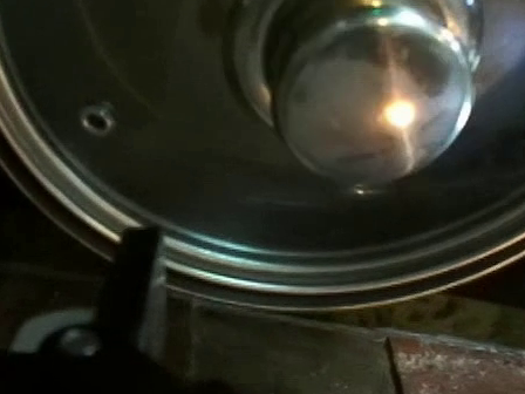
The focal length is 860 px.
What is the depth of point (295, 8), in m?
0.187
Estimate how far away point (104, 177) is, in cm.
24.5
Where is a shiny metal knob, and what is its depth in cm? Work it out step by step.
Position in the image: (355, 52)
Edge pixels: (236, 54), (476, 54)
Span in pixels = 476 - 236 = 240 px
True span: about 5.4 cm
Distance = focal length * true span / span in pixels = 860 * 5.4 / 240 = 19.4 cm
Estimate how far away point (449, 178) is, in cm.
25.1
